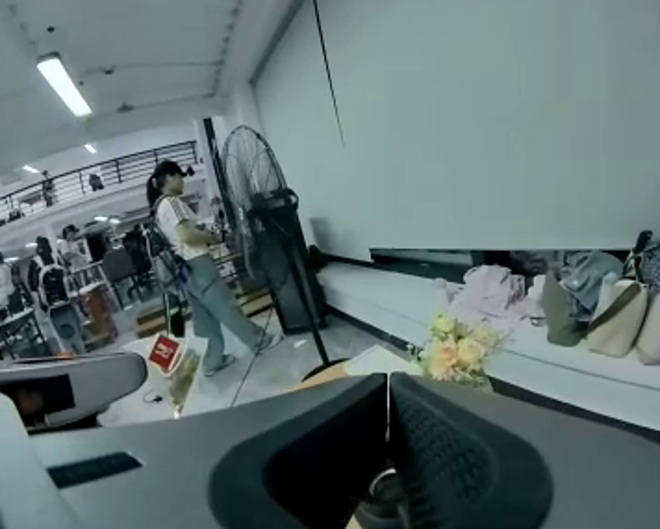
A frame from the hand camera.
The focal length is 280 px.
Estimate the camera's range to the spot at x=310, y=38. Answer in feet.
about 5.6 feet
How far from the spot at x=395, y=195 is the spot at x=551, y=6? Answer in feet.
about 3.8 feet
Figure out whether the spot at x=551, y=6 or the spot at x=395, y=195 is nearer the camera.
the spot at x=551, y=6
Estimate the camera's range to the spot at x=329, y=205. Answer in feet.
about 7.4 feet
Guess how far the spot at x=360, y=182 is from the lens. Answer in feet.
about 5.8 feet
camera to the spot at x=527, y=216 distance pls
Answer in feet.
about 3.0 feet
